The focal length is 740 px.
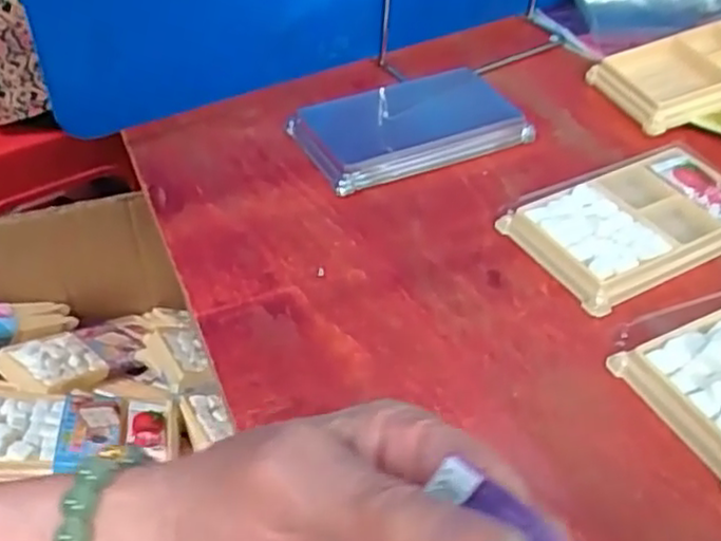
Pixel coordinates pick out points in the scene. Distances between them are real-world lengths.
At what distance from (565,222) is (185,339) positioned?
0.33 meters

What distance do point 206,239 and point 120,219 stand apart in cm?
24.7

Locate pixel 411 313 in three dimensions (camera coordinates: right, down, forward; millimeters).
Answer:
(25, 21, 358)

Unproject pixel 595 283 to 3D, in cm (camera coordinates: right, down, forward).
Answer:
(11.7, 0.7, 36.4)

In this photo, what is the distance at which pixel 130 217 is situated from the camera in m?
0.61

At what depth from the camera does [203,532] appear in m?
0.19

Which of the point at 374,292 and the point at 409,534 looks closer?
the point at 409,534

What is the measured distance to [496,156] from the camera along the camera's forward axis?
463mm

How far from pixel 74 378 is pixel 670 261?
0.43 metres

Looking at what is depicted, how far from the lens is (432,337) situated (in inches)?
13.64

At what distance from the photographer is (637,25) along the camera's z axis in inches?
23.21

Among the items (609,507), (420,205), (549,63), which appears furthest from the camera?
(549,63)

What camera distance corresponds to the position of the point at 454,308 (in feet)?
1.19

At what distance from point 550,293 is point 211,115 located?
248 mm

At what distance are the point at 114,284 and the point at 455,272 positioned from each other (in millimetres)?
377

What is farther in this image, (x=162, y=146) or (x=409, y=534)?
(x=162, y=146)

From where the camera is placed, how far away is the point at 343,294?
367mm

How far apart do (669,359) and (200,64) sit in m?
0.49

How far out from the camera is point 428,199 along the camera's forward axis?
1.401 feet

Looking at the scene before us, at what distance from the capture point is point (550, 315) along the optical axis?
1.182 feet

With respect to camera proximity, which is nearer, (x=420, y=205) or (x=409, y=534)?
(x=409, y=534)

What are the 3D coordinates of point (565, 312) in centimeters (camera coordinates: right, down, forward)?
(10.1, 2.1, 36.2)

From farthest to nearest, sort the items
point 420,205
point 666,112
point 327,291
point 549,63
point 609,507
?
point 549,63 > point 666,112 > point 420,205 > point 327,291 > point 609,507
